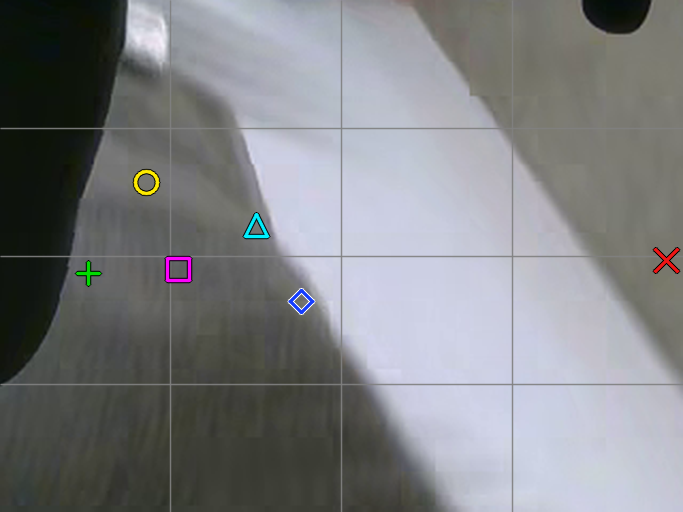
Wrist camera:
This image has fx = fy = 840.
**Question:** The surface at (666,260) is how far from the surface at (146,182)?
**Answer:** 467 mm

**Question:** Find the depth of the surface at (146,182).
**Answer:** 330 mm

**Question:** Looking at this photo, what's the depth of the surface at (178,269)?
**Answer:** 304 mm

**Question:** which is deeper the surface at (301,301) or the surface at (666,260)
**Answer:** the surface at (666,260)

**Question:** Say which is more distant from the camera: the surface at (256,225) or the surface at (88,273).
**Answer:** the surface at (256,225)

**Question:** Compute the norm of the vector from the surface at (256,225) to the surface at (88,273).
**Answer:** 100 mm

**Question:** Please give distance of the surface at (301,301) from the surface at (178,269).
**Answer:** 57 mm

